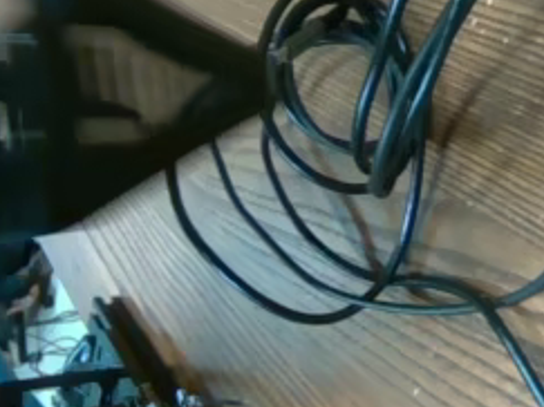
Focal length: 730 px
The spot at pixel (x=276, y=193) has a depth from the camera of 41.1 cm.
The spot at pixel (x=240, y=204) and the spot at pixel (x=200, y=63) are 24.7 cm apart.
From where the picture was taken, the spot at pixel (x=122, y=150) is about 18.0 cm away.
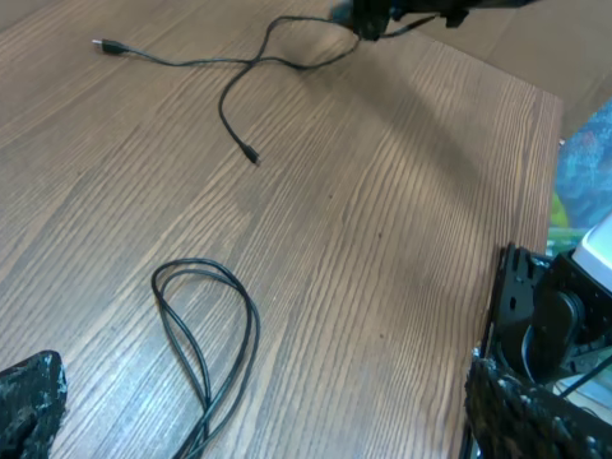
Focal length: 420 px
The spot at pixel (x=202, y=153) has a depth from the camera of 51.9 cm.
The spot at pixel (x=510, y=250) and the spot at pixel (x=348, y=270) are 21.4 cm apart.
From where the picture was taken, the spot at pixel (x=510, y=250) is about 53.7 cm away.
